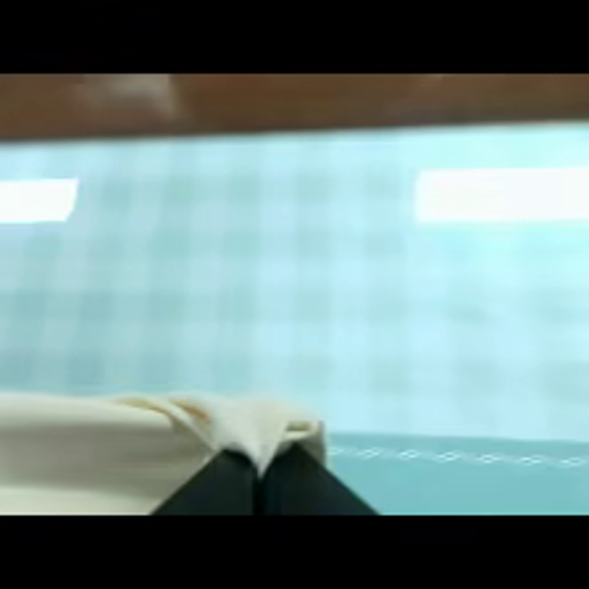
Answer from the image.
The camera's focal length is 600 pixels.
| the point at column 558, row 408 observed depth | 56 centimeters |
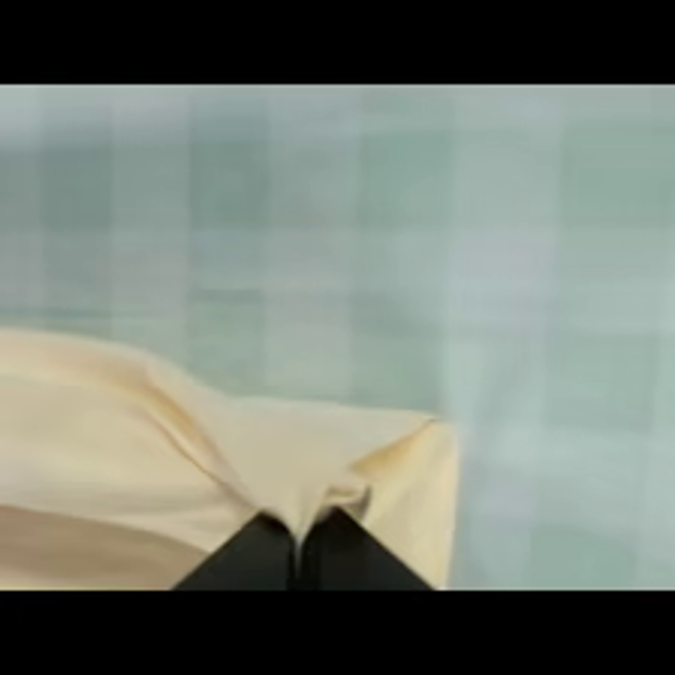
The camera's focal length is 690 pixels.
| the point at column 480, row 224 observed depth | 28 centimeters |
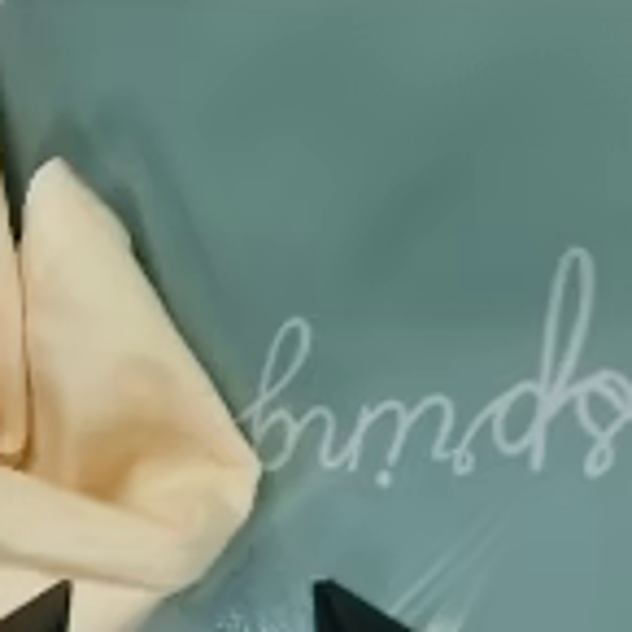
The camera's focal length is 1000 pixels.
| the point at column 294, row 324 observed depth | 24 centimeters |
